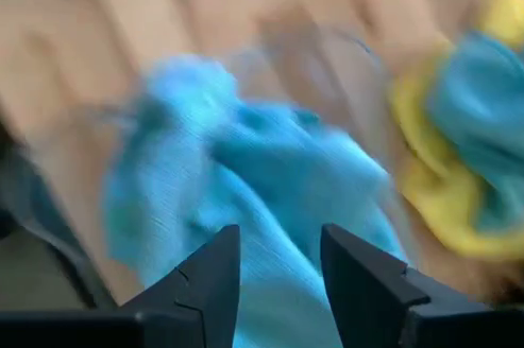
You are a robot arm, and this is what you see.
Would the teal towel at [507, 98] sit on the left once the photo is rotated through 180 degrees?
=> yes
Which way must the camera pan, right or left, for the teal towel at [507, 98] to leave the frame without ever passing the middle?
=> left
